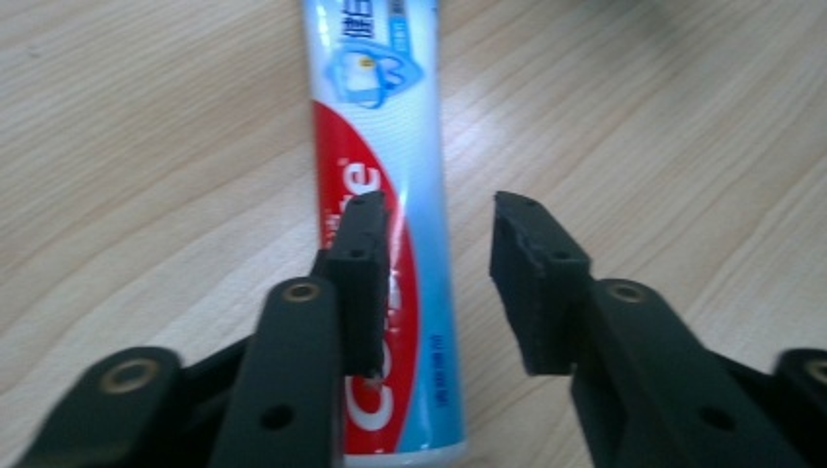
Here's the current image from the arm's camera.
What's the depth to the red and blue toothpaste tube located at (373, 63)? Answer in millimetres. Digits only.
136
